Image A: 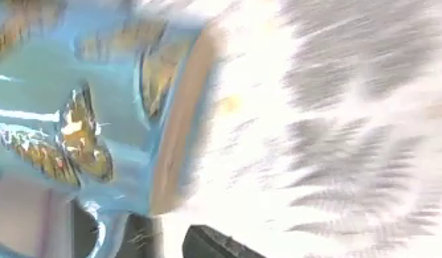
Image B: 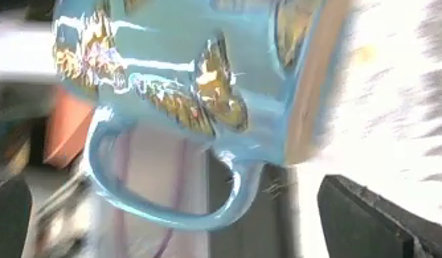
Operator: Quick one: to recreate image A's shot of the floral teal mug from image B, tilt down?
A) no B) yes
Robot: A) no
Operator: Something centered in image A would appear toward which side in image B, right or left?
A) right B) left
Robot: A) right
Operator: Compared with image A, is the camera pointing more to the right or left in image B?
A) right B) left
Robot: B) left
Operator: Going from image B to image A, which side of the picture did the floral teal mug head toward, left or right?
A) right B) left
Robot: B) left
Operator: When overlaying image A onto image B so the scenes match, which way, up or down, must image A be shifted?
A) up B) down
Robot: A) up
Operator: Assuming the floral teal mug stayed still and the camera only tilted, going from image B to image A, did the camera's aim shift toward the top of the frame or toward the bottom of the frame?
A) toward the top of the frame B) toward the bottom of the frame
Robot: A) toward the top of the frame
